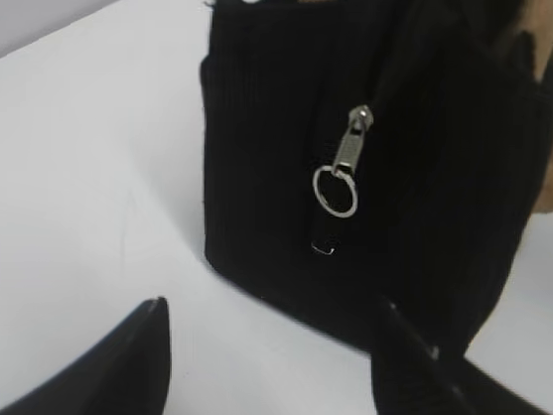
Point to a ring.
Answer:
[319, 193]

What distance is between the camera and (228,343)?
255 millimetres

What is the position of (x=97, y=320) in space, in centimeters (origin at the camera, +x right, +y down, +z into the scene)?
(-9.7, 6.1, 26.4)

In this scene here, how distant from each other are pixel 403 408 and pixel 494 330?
0.184 meters

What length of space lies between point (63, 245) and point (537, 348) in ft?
0.868

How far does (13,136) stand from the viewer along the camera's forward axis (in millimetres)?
338

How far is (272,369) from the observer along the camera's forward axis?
0.808 ft

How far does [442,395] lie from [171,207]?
0.804ft

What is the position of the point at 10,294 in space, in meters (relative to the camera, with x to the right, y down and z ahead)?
(-0.151, 0.049, 0.275)

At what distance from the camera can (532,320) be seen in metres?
0.257

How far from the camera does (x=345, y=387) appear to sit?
24.1cm

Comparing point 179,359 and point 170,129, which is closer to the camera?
point 179,359

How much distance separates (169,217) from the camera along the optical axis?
0.985 feet

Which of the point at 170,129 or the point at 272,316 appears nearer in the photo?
the point at 272,316

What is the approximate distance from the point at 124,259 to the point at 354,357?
0.460 ft

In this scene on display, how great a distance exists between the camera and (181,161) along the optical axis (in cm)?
32.4

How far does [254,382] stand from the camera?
24.4cm
